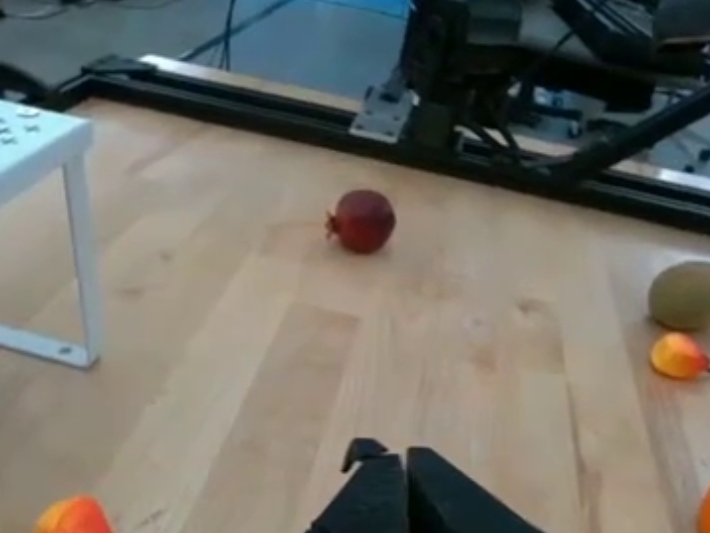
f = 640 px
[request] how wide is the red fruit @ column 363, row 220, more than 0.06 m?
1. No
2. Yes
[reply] 1. No
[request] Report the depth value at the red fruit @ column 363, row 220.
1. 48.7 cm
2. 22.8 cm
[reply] 1. 48.7 cm
